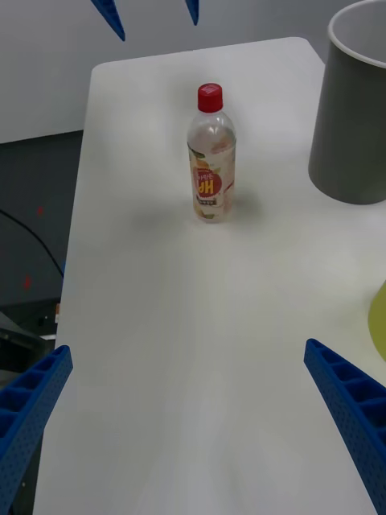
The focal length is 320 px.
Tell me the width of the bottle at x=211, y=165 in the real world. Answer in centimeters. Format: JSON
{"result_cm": 6.0}
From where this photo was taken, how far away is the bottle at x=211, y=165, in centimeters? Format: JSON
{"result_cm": 41.2}
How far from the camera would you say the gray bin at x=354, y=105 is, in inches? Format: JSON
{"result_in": 16.3}
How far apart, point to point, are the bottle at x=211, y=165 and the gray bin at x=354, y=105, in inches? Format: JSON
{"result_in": 8.2}
